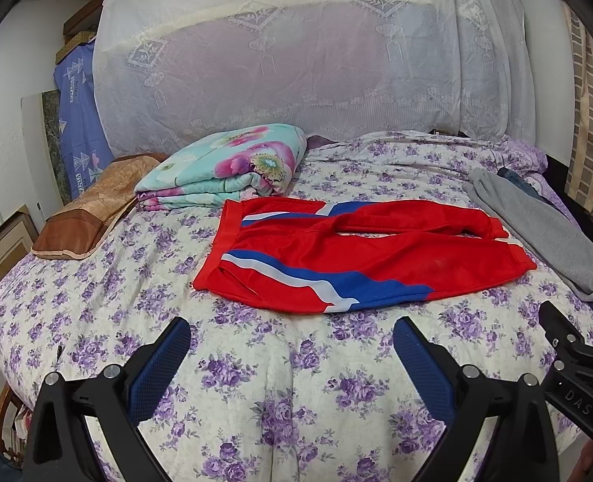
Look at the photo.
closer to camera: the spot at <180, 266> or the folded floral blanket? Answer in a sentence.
Comparing how far the spot at <180, 266> and the folded floral blanket are from the camera, the nearer is the spot at <180, 266>.
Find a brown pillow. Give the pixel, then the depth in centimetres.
<93, 213>, 50.2 centimeters
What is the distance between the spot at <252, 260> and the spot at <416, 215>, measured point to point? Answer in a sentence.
In the real scene, the spot at <252, 260> and the spot at <416, 215> are separated by 33.6 centimeters, point to point.
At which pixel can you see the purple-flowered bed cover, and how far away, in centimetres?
<253, 369>, 23.7 centimeters
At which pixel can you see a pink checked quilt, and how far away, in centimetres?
I don't see the pink checked quilt anywhere in the frame.
